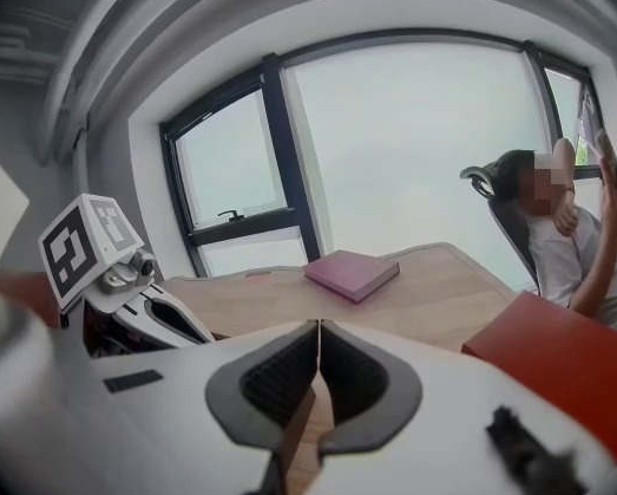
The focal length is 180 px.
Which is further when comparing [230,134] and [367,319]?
[230,134]

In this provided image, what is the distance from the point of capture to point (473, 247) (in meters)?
0.810

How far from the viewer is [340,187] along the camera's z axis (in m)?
0.906

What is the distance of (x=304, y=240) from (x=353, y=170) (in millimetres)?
452

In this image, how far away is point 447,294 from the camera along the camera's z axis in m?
0.292

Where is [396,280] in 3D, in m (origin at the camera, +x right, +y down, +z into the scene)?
(0.214, 0.083, 0.402)

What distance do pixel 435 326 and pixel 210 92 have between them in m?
1.485

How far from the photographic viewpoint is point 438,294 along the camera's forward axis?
0.303 m

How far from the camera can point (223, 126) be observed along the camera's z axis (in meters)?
0.917

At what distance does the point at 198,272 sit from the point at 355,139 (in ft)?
4.494

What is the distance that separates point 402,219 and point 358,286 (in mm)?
686

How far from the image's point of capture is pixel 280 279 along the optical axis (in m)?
0.593

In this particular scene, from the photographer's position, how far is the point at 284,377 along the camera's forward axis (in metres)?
0.073

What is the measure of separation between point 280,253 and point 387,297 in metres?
0.818

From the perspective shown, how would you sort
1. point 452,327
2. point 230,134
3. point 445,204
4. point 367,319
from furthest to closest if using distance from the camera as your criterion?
point 230,134
point 445,204
point 367,319
point 452,327

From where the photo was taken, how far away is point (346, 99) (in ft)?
2.420

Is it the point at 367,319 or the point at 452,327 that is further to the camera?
the point at 367,319

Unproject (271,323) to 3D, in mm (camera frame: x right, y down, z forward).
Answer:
(-81, 167, 378)

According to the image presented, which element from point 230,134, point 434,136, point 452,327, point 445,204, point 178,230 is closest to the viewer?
point 452,327

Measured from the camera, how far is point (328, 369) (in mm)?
93

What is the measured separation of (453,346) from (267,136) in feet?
3.690

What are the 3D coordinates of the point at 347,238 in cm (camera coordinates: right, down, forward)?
(22.1, -5.2, 99.2)
